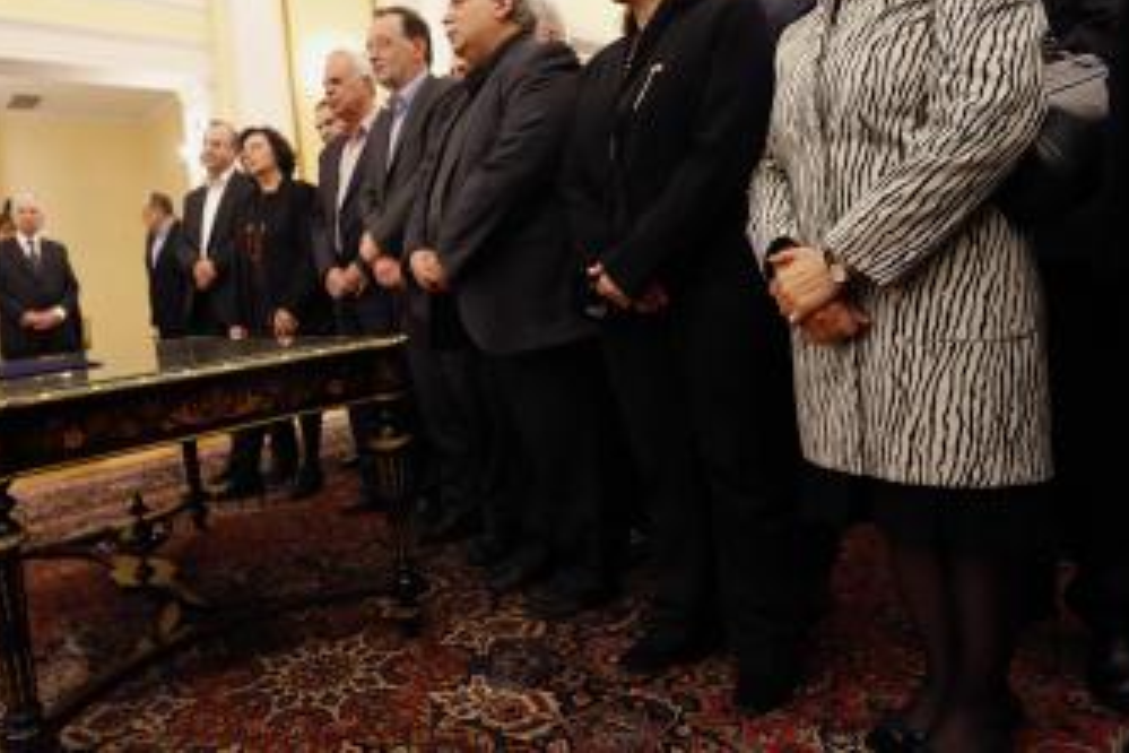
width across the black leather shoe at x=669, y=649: 0.09 meters.
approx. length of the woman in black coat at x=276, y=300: 1.54 meters.
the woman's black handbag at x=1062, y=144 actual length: 0.31 meters.
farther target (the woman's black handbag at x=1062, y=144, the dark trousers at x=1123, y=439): The dark trousers.
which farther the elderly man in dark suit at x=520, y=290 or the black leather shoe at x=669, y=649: The elderly man in dark suit.
